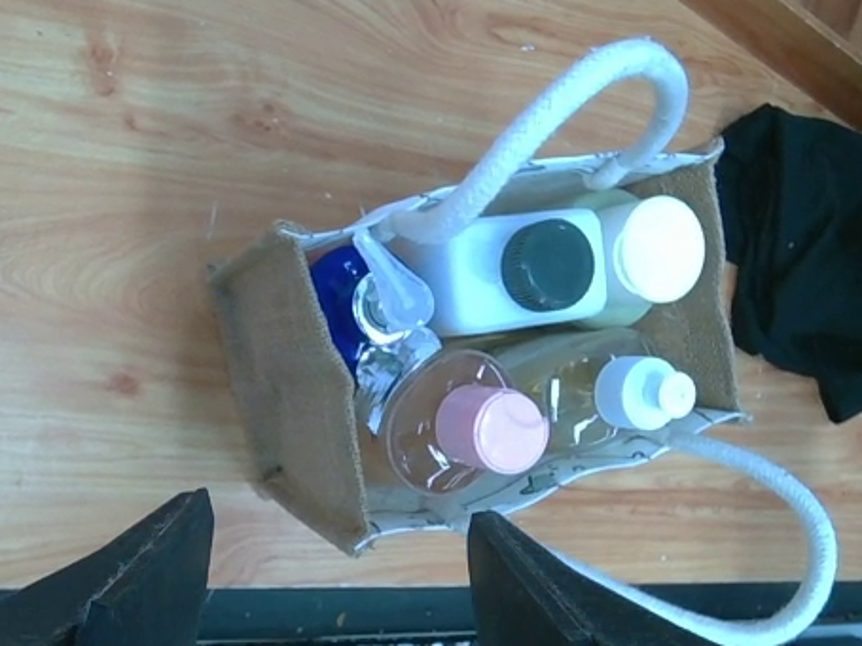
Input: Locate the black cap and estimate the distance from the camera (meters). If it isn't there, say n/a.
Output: column 529, row 271, 0.28 metres
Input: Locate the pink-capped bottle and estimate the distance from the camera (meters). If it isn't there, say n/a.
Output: column 489, row 427, 0.25 metres
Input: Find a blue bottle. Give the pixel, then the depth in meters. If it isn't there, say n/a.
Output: column 334, row 294, 0.30 metres
